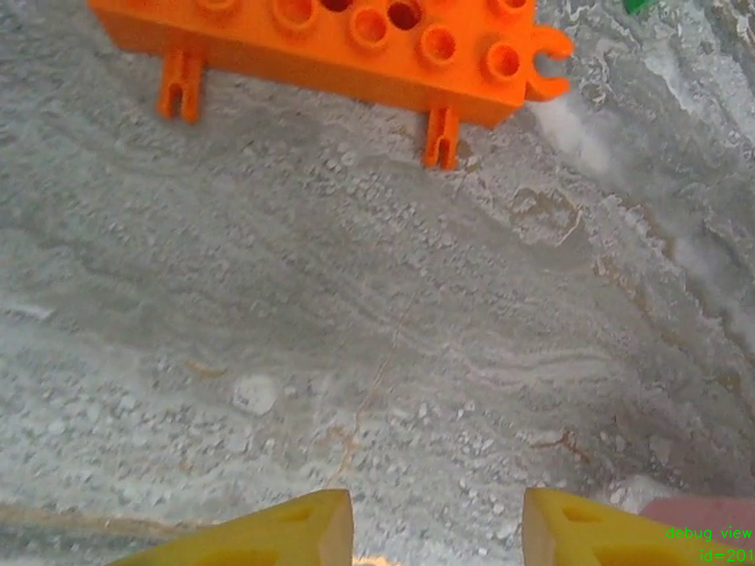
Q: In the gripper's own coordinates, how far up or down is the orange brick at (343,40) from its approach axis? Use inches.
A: Estimate: 3.1 inches up.
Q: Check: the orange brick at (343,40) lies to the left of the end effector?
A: yes
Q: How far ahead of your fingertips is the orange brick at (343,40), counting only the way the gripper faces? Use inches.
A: That'd be 2.5 inches.
